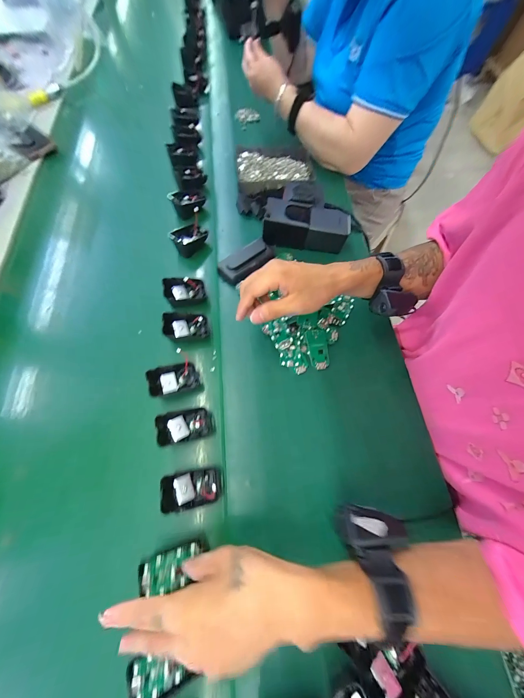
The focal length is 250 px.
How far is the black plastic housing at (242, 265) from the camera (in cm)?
44.2
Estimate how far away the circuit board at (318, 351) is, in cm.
39.4
